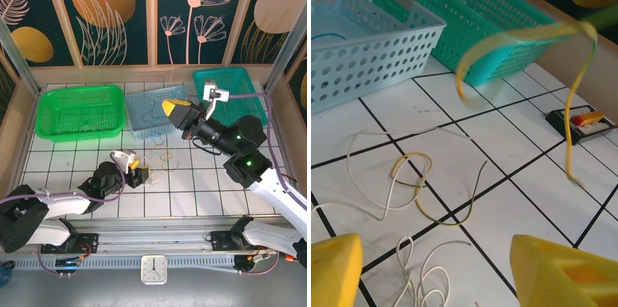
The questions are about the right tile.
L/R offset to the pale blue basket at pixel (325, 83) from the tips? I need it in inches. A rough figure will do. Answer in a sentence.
Measured sideways from the fingers, the position of the pale blue basket at pixel (325, 83) is 4 in left.
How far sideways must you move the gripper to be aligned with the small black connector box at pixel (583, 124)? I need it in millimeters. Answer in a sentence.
The sideways correction needed to align the end effector with the small black connector box at pixel (583, 124) is 259 mm right.
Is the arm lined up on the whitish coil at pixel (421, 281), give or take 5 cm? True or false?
False.
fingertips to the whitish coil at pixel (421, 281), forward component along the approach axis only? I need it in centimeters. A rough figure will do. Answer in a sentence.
The axial distance from the jaws to the whitish coil at pixel (421, 281) is 6 cm.
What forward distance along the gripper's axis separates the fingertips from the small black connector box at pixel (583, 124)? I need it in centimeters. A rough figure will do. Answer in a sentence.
To be level with the small black connector box at pixel (583, 124), the gripper must still advance 34 cm.
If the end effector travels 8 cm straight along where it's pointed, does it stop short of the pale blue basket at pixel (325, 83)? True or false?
True.
